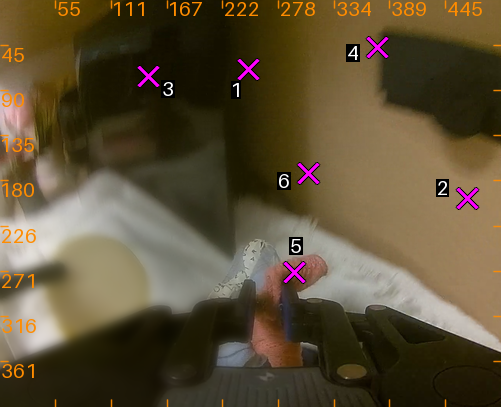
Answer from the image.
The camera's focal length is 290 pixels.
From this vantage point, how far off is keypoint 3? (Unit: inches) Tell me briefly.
16.2 inches or so.
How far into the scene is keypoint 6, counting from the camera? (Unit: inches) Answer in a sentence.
Its depth is about 16.2 inches.
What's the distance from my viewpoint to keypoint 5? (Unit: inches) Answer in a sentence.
Keypoint 5 sits about 5.0 inches away.
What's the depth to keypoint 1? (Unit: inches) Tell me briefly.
Somewhere near 16.0 inches.
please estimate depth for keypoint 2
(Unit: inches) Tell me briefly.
9.5 inches.
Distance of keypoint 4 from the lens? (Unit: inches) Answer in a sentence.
I'd estimate 9.7 inches.
